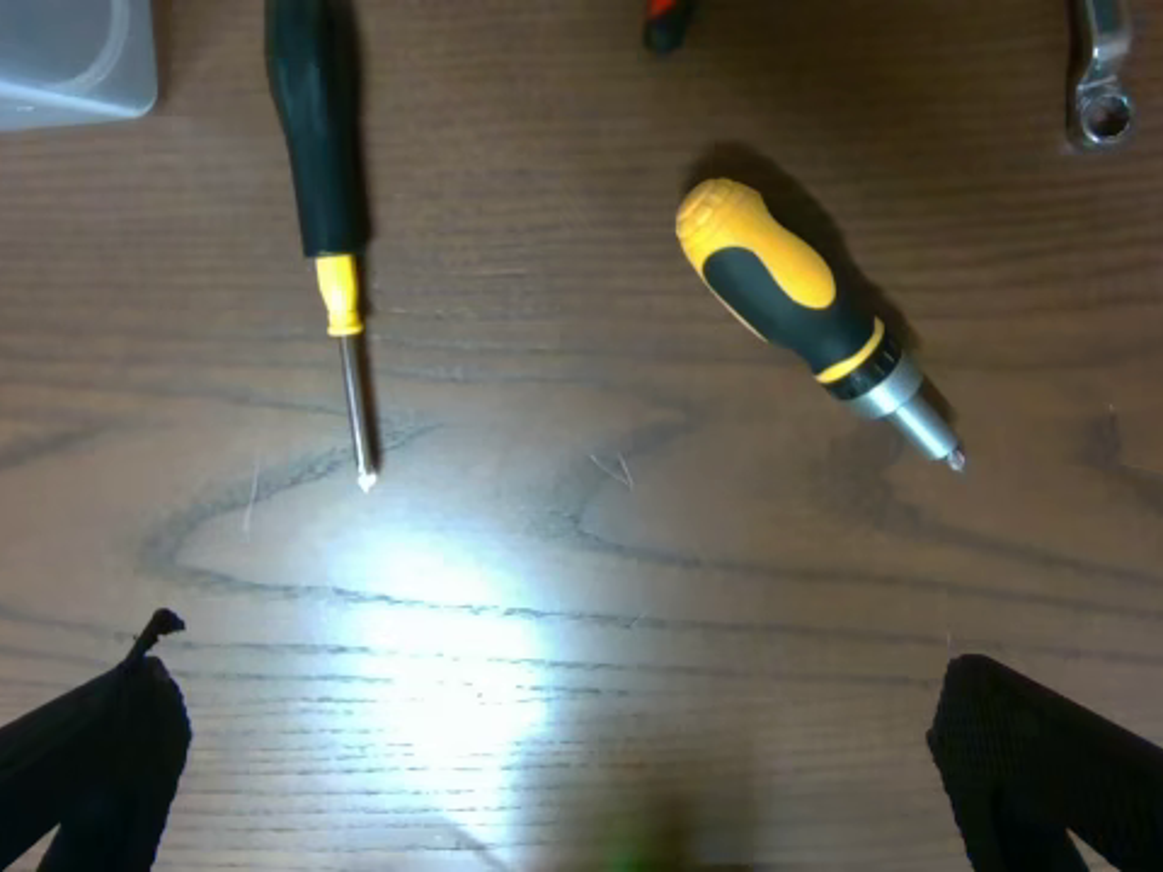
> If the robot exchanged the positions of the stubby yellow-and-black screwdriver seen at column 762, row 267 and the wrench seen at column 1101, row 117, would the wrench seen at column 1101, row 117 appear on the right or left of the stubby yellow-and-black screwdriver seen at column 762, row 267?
Left
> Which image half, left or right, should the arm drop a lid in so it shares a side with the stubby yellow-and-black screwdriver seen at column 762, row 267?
Right
